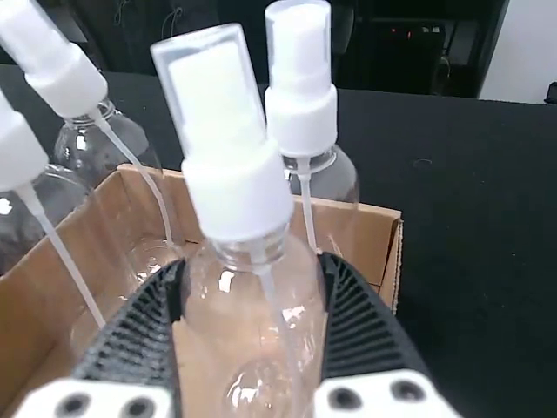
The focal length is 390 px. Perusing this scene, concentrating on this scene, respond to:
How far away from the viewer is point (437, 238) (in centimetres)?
23.3

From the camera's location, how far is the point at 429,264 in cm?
22.0

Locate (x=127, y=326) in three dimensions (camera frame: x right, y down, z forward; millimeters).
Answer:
(-35, 29, 96)

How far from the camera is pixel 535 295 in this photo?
201mm

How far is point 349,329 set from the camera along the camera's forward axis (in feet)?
0.314

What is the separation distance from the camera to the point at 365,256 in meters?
0.191

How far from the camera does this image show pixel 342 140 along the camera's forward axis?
0.306 meters

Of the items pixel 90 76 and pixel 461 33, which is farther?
pixel 461 33

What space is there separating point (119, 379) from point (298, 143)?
0.080m

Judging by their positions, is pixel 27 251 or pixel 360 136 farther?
pixel 360 136

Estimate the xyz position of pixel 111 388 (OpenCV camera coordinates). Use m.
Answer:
(-0.031, 0.035, 0.076)

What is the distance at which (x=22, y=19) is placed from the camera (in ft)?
0.396

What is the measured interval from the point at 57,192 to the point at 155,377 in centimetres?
8.5

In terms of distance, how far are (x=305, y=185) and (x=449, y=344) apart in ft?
0.373

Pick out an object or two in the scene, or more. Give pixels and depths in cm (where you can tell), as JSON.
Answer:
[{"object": "capped bottle", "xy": [233, 187]}, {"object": "cardboard box", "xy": [371, 228], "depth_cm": 18.0}]

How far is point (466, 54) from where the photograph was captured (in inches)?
57.28

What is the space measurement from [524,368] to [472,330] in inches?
1.00

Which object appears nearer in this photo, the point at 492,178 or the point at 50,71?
the point at 50,71
